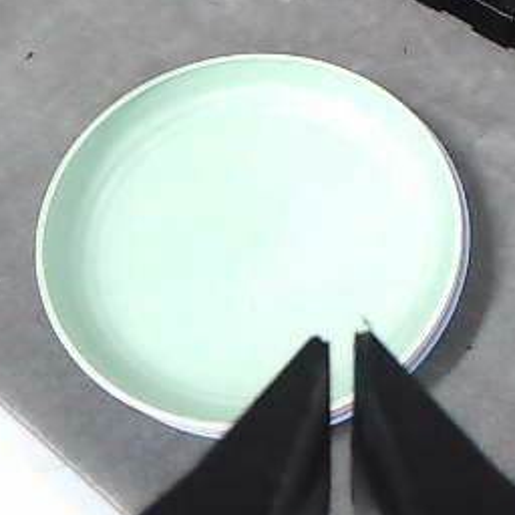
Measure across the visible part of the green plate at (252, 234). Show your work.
Physical size: about 21.1 cm
Edge pixels: (34, 268), (468, 219)
Apparent size = sqrt((468 - 34)^2 + (268 - 219)^2) = 437 px
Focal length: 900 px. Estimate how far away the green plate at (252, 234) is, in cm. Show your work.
Distance from the camera = focal length * physical size / apparent size = 900 * 21.1 / 437 = 43.5 cm
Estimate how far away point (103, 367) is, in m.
0.418
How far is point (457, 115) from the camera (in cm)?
49.6
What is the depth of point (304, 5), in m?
0.551
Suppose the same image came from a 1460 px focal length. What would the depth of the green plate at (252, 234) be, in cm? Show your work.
Distance from the camera = focal length * physical size / apparent size = 1460 * 21.1 / 437 = 70.5 cm
